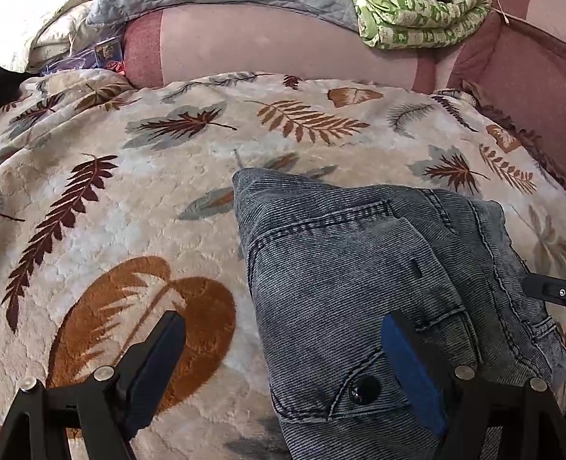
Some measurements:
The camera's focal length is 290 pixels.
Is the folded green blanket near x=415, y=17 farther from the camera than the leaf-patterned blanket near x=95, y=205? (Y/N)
Y.
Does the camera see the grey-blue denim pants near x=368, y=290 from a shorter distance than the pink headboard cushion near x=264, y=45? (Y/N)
Y.
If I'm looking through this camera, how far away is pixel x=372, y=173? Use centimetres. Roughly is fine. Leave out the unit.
32
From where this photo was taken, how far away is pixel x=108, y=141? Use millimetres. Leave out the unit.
322
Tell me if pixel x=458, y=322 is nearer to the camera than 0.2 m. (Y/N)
Y.
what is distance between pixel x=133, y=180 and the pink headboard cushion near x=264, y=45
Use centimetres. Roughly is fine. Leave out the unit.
45
